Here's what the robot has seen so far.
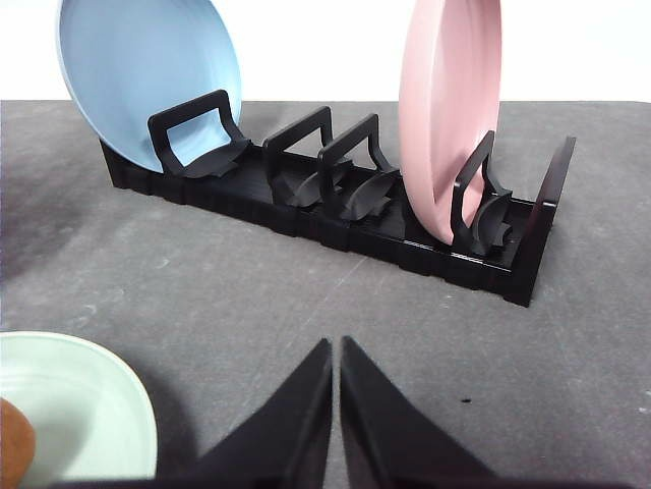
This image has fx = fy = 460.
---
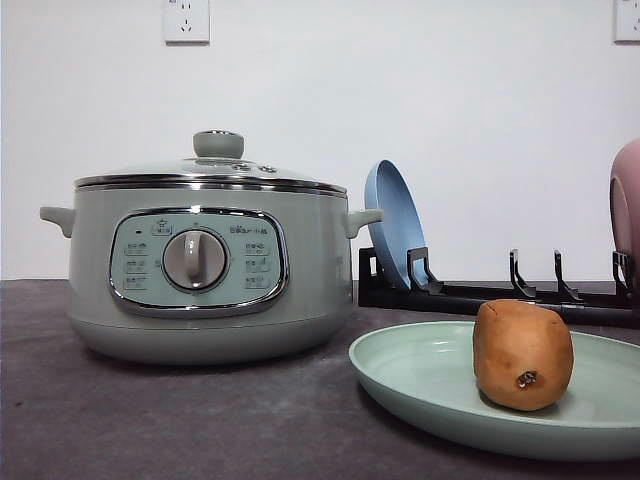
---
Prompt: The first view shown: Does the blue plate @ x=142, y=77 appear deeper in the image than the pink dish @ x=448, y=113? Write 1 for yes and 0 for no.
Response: 1

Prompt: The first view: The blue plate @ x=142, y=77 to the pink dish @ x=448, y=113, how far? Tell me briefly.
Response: Just about 28.9cm.

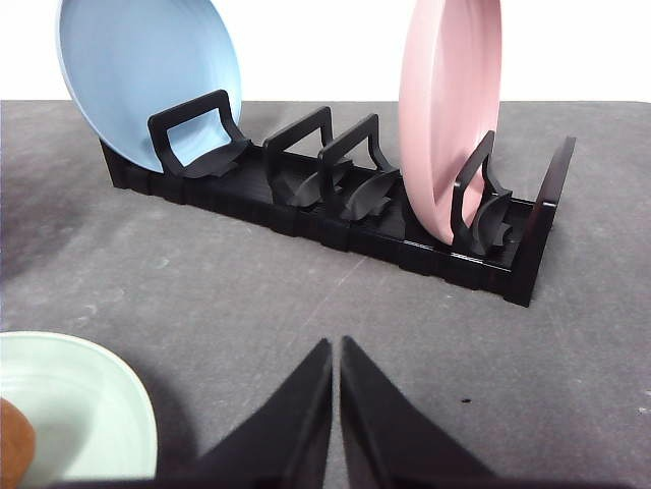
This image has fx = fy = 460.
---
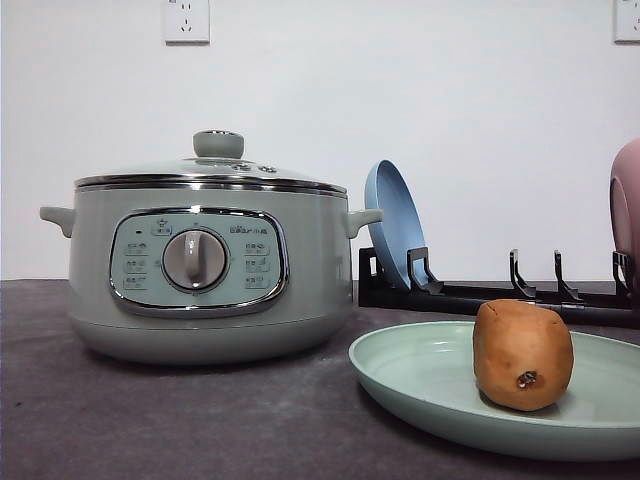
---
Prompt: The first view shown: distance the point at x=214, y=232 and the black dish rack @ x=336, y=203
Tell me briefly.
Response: approx 11.0cm

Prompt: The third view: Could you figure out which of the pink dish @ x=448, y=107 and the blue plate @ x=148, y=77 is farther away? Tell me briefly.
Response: the blue plate

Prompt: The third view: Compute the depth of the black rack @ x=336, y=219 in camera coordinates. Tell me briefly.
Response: 36.6cm.

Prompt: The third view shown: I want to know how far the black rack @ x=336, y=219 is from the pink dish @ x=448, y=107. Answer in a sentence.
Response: The distance is about 12.5cm.

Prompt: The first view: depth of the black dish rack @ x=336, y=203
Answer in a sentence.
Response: I'd estimate 36.7cm.

